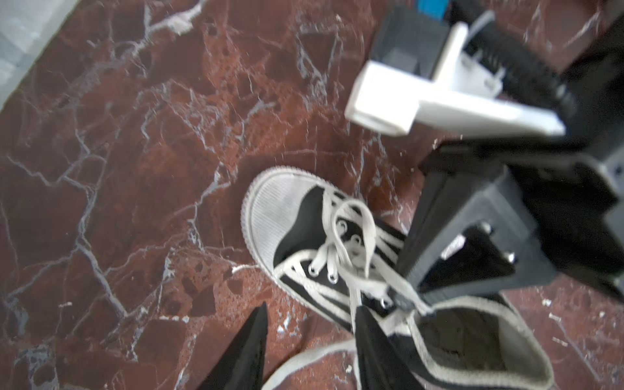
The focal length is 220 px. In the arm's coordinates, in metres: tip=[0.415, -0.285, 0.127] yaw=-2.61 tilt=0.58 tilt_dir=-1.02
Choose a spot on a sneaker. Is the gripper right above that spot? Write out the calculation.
Sneaker: at (319, 244)
Where the gripper would land: (309, 275)
Gap right in the image: about 0.008 m
Gap up in the image: about 0.022 m
Image right, in the arm's axes = (cos(yaw), sin(yaw)) = (cos(-2.61), sin(-2.61)) = (-0.862, -0.507)
Image up, in the arm's axes = (-sin(yaw), cos(yaw)) = (0.507, -0.862)
Move = gap right * image right + gap up * image up = 0.008 * (-0.862, -0.507) + 0.022 * (0.507, -0.862) = (0.004, -0.023) m
Goal = tip + move = (0.415, -0.285) + (0.004, -0.023) = (0.419, -0.308) m
Distance to move = sqrt(0.004^2 + (-0.023)^2) = 0.023 m
Lined up (within 0.02 m)? 0.023 >= 0.02, so no
